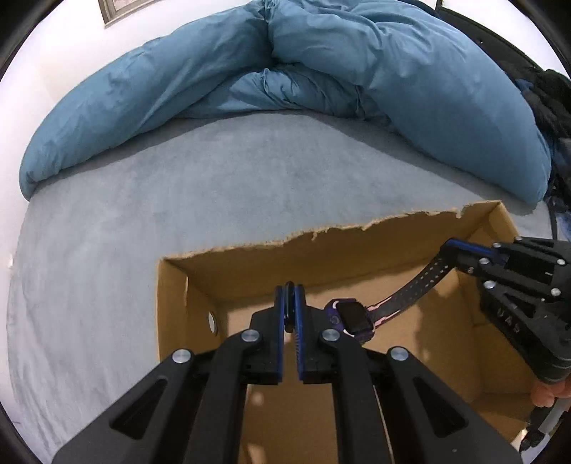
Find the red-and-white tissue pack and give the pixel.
I don't see a red-and-white tissue pack.
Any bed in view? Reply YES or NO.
YES
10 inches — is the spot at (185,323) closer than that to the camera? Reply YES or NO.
YES
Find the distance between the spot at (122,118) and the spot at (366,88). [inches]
16.6 inches
